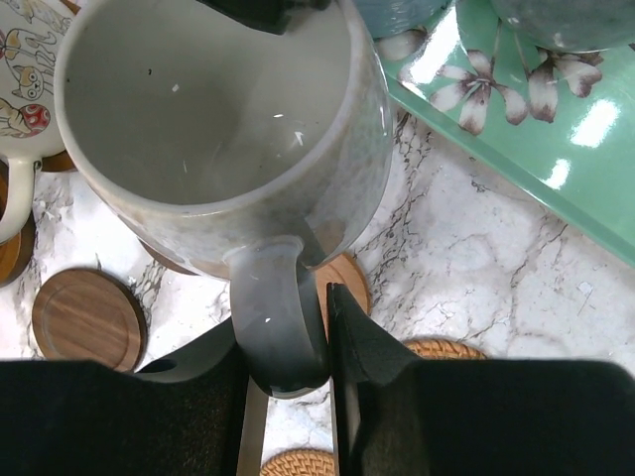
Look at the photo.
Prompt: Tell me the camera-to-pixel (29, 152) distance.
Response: 0.228 m

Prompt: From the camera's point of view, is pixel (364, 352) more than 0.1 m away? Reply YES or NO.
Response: NO

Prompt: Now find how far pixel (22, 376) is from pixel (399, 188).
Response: 0.215 m

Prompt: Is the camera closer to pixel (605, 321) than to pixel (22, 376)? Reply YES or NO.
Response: NO

